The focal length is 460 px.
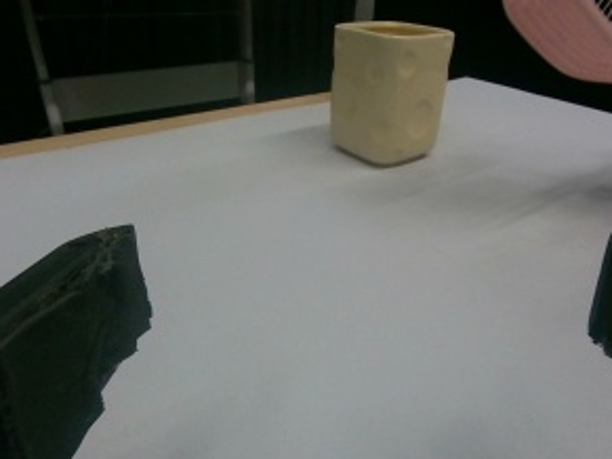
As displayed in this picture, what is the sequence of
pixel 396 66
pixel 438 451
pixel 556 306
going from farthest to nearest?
pixel 396 66
pixel 556 306
pixel 438 451

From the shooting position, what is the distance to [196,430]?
17.8 centimetres

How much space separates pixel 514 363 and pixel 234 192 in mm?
230

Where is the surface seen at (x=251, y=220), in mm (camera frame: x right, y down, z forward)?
(-37, -7, 318)

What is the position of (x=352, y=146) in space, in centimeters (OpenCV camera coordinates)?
(4.2, -7.5, 41.4)

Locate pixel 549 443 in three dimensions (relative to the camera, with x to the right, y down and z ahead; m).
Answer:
(0.096, 0.084, 0.176)

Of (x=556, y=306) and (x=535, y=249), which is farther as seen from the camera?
(x=535, y=249)

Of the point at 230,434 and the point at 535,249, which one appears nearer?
the point at 230,434

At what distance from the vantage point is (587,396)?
195 mm

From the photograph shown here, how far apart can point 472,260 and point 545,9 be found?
0.160 metres

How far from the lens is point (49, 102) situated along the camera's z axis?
1553 millimetres

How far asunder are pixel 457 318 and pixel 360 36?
0.793ft

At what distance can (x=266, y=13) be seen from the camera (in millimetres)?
2049

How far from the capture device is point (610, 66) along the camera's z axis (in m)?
0.274

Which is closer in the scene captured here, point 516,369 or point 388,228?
point 516,369

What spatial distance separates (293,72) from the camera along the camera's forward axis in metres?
2.341

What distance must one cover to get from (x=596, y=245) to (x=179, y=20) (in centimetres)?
183.6

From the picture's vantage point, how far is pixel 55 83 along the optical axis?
5.140 ft

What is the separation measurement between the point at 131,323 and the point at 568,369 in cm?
20.4

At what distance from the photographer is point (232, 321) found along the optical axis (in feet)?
0.758

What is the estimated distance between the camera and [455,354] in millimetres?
215

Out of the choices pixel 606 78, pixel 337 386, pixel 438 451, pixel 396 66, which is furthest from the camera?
pixel 396 66

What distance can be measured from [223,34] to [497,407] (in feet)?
6.508
